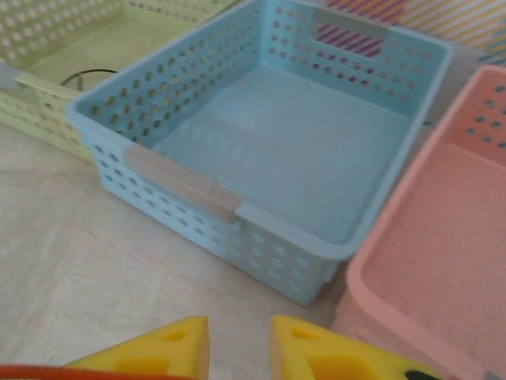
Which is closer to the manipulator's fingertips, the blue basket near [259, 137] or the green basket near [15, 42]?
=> the blue basket
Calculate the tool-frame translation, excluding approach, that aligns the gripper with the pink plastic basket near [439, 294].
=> right 144 millimetres, then down 101 millimetres
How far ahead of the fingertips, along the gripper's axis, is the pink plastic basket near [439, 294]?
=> 132 millimetres
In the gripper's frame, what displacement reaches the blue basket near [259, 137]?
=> right 23 millimetres, then down 32 millimetres, then forward 282 millimetres
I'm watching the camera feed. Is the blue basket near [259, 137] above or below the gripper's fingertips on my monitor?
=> above
